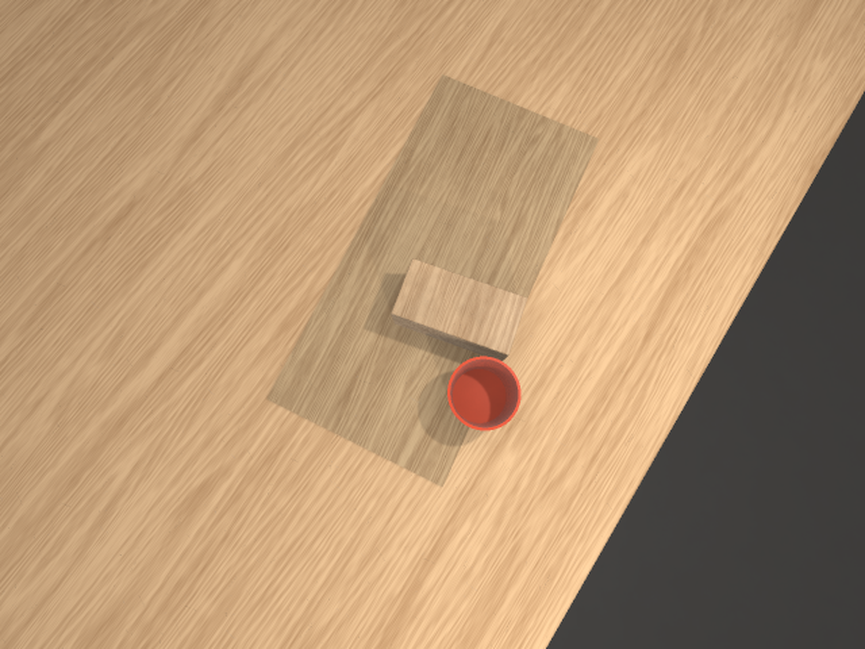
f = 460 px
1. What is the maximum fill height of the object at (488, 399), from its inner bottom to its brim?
2 inches
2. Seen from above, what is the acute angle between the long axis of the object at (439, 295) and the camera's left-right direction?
20°
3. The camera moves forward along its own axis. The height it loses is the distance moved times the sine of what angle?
78°
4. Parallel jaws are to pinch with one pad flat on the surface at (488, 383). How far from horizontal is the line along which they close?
90°
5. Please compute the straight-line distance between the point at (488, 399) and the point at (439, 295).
5 inches
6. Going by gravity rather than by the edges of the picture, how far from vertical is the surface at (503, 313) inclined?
90°
